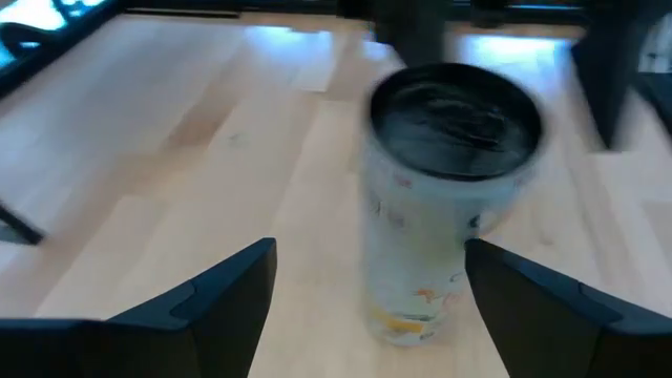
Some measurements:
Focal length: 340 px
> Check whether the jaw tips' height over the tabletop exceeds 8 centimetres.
yes
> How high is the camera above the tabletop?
It's 21.9 centimetres up.
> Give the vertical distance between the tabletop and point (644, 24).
It's 14.4 centimetres up.
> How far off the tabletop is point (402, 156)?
Its height is 14.7 centimetres.
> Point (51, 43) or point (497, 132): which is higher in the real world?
It's point (497, 132).
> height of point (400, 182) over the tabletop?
Its height is 14.1 centimetres.
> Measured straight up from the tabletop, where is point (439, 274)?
It's 9.8 centimetres up.
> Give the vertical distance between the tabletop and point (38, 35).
Its height is 2.5 centimetres.
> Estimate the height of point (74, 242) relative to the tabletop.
It's 0.0 centimetres up.
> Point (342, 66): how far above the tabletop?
Its height is 0.0 centimetres.
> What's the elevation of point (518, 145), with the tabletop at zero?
Its height is 14.6 centimetres.
